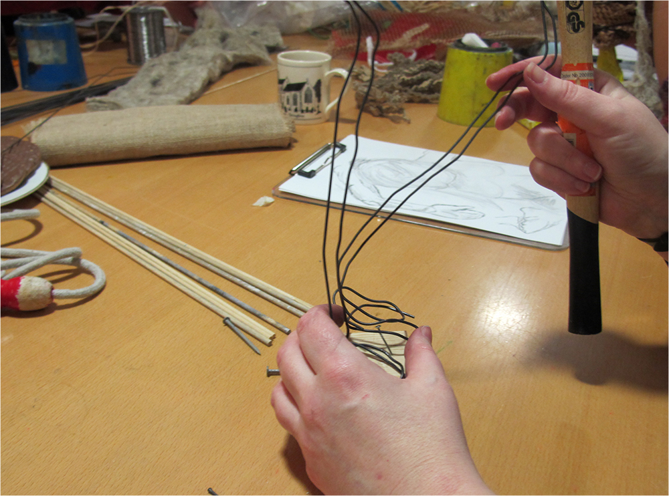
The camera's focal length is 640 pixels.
1. Which one's nearer, the yellow tin can at (469, 82) or the wooden dowel at (179, 244)?
A) the wooden dowel
B) the yellow tin can
A
2. Checking: how far is the clipboard at (416, 220) from my camera right now?
A) 12.2 inches
B) 51.9 inches
C) 25.2 inches
C
3. How far does the camera sit from the black rubber grip at (584, 276)?
A) 36.4 inches
B) 19.7 inches
B
4. Find out if pixel (183, 81) is farther than 69 inches from the camera
A) No
B) Yes
A
5. So how far away from us is the white sketch paper at (441, 193) in this picture?
A) 26.7 inches
B) 54.6 inches
A
6. i need the depth for the roll of burlap fabric at (160, 132)
A) 19.9 inches
B) 28.6 inches
B
